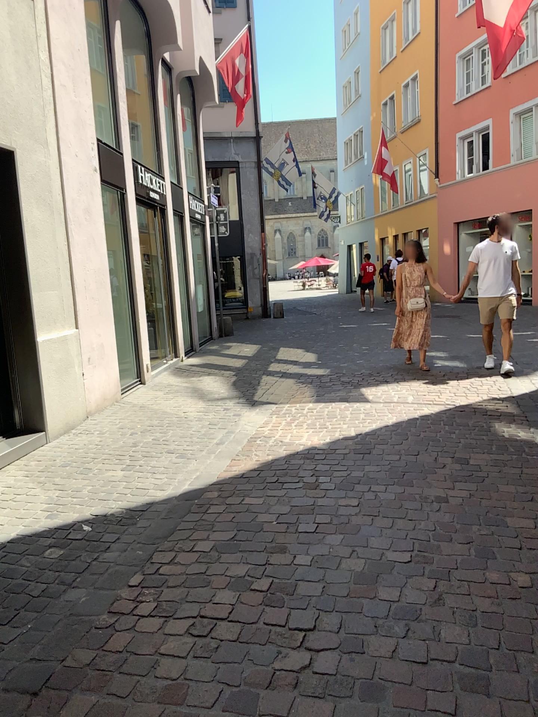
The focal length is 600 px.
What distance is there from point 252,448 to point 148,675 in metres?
2.90

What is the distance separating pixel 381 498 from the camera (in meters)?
3.41

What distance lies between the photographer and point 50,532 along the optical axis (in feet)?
10.5

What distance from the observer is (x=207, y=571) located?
2.71 meters

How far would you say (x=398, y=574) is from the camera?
2580mm

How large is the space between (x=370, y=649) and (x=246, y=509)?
138cm

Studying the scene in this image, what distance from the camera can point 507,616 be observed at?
227cm

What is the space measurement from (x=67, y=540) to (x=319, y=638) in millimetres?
1554

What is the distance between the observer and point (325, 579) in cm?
256

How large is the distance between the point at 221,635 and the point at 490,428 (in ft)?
10.4

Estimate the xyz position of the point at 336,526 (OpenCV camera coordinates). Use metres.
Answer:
(0.34, 0.87, 3.08)

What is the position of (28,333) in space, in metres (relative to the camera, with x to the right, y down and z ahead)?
(-2.01, -0.19, 4.97)

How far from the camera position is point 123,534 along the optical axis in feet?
10.4

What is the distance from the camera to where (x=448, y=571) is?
2588 mm

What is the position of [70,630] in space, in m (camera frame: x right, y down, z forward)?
(-0.79, 1.08, 2.37)

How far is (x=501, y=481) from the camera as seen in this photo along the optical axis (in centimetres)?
360
